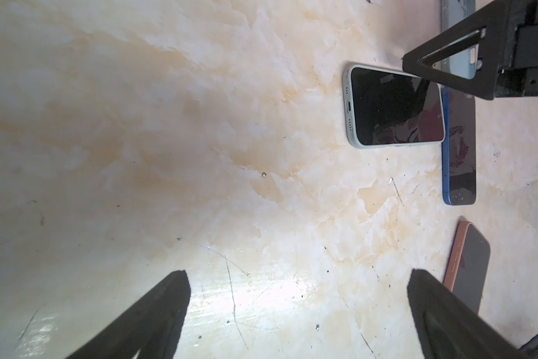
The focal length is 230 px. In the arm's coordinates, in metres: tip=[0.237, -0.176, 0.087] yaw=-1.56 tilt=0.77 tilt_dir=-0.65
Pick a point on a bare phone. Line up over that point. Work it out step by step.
Bare phone: at (470, 253)
Spot straight below the gripper: (239, 243)
Offset right in the picture: about 0.300 m
Offset up in the picture: about -0.048 m
Picture right, in the arm's axes = (cos(yaw), sin(yaw)) = (cos(-1.56), sin(-1.56)) = (0.011, -1.000)
Picture up, in the arm's axes = (-sin(yaw), cos(yaw)) = (1.000, 0.011)
Move = offset right * picture right + offset up * picture up = 0.300 * (0.011, -1.000) + (-0.048) * (1.000, 0.011) = (-0.045, -0.301) m
Target = tip + move = (0.237, -0.176) + (-0.045, -0.301) = (0.192, -0.477) m
Length of the move = sqrt((-0.045)^2 + (-0.301)^2) = 0.304 m
Already lined up (within 0.02 m)? 0.304 >= 0.02, so no
